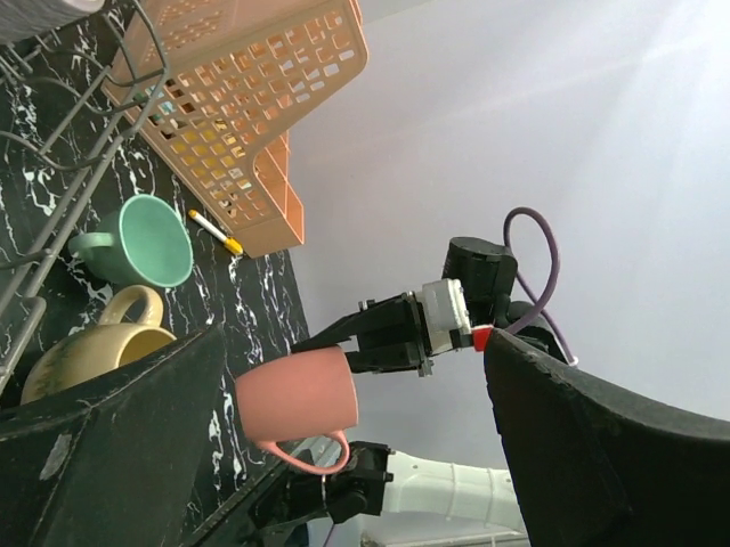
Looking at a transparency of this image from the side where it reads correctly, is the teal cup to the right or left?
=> left
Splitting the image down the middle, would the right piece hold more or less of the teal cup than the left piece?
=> less
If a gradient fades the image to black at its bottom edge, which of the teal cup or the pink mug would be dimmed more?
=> the pink mug
